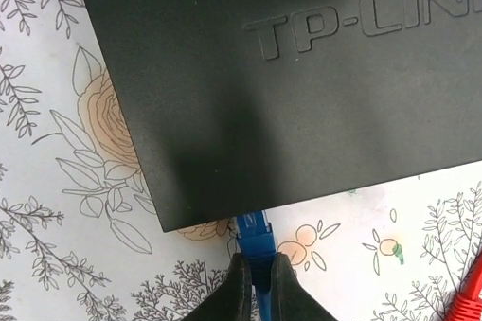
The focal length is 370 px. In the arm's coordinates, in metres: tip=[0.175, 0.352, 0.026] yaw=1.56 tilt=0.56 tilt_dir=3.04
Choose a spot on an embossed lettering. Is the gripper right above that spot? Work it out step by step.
Embossed lettering: at (318, 23)
Going straight down, the gripper lands at: (263, 253)
Offset right in the image ≈ 0.014 m
Offset up in the image ≈ 0.083 m
Image right, in the arm's axes = (cos(yaw), sin(yaw)) = (cos(1.56), sin(1.56)) = (0.011, 1.000)
Image up, in the arm's axes = (-sin(yaw), cos(yaw)) = (-1.000, 0.011)
Move = offset right × image right + offset up × image up = 0.014 × (0.011, 1.000) + 0.083 × (-1.000, 0.011) = (-0.083, 0.015) m
Goal = tip + move = (0.175, 0.352) + (-0.083, 0.015) = (0.092, 0.367) m
Distance to move = √((-0.083)² + 0.015²) = 0.084 m
Lined up (within 0.02 m)? 0.084 ≥ 0.02, so no
